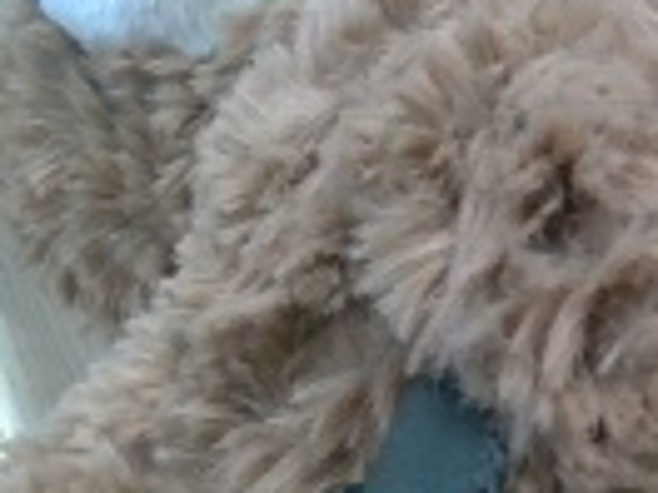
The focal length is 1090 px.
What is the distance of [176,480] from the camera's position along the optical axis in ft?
0.327

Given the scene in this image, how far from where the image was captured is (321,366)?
0.093 metres

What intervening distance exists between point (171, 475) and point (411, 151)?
3.7 centimetres

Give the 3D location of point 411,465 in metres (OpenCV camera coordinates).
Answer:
(0.006, 0.015, 0.076)

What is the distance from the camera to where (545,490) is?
0.075m

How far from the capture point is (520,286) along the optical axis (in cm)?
7.9

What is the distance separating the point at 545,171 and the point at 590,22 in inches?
0.57

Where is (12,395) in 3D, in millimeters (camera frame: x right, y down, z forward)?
(-65, 33, 252)

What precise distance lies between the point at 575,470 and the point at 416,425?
0.013 m

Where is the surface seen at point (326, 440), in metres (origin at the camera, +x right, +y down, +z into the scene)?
(0.000, 0.016, 0.090)

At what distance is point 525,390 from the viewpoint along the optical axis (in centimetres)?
7.7

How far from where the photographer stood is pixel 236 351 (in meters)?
0.096

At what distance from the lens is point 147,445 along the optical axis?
0.105m

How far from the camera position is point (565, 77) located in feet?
0.278

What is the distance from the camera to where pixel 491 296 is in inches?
3.19
